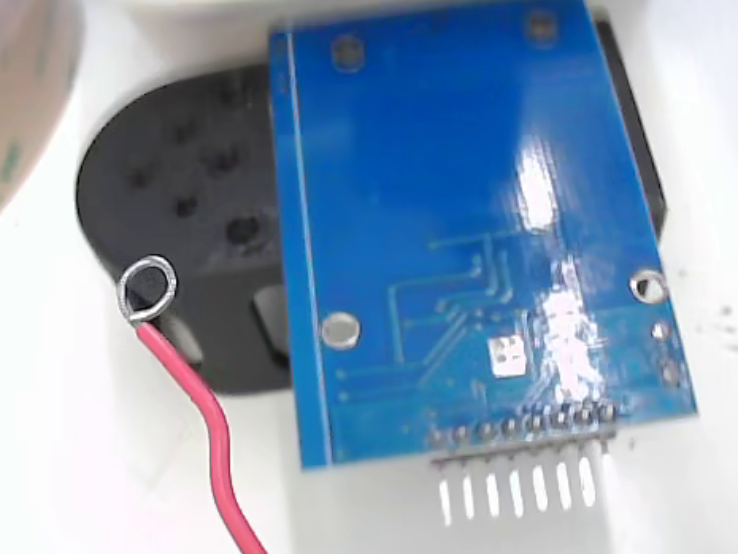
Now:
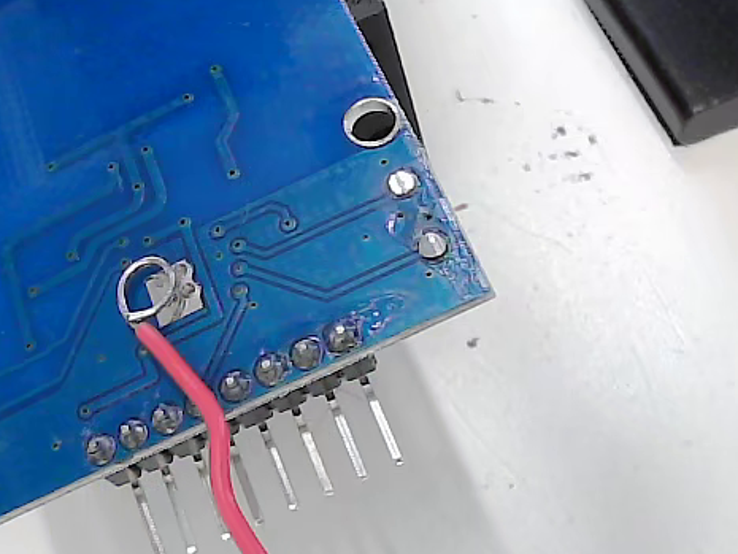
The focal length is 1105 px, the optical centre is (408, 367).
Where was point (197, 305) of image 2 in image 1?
[520, 367]
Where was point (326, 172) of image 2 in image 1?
[615, 310]
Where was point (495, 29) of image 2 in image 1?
[702, 223]
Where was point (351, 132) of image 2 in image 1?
[634, 289]
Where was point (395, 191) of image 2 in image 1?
[655, 334]
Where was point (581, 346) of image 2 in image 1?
[706, 459]
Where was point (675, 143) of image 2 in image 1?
out of view
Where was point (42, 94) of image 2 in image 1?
[429, 190]
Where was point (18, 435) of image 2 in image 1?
[378, 413]
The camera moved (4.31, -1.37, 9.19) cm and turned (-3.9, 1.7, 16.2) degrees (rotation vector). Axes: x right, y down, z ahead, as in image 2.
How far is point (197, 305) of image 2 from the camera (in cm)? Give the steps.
In image 1: (520, 367)
Lens distortion: small
Without the rotation = (520, 367) rotated by (3.9, -1.7, -16.2) degrees = (473, 266)
Parallax in x = 473 - 197 = 276 px
Pixels from centre = 473 - 408 = 65 px
Depth = (focal length * move right - pixels from centre * move ahead) / parallax = (1105 * 4.31 - 65 * 9.19) / 276 = (4762.55 - 597.35) / 276 = 4165.2 / 276 = 15.1 cm
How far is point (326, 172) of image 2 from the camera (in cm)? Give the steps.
In image 1: (615, 310)
Lens distortion: small
Without the rotation = (615, 310) rotated by (3.9, -1.7, -16.2) degrees = (548, 184)
Parallax in x = 548 - 326 = 222 px
Pixels from centre = 548 - 408 = 140 px
Depth = (focal length * move right - pixels from centre * move ahead) / parallax = (1105 * 4.31 - 140 * 9.19) / 222 = (4762.55 - 1286.6) / 222 = 3475.95 / 222 = 15.7 cm
